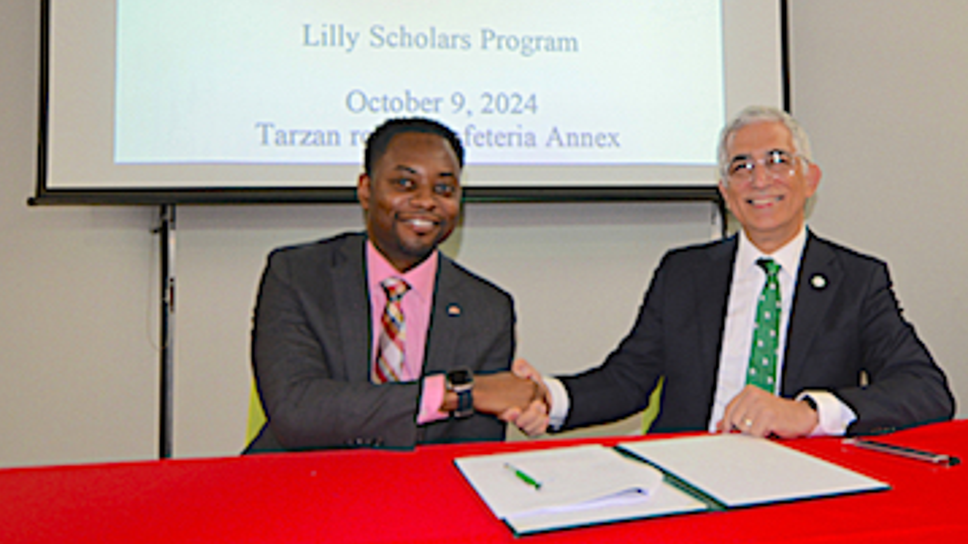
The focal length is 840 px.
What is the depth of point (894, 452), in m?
1.103
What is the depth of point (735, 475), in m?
0.995
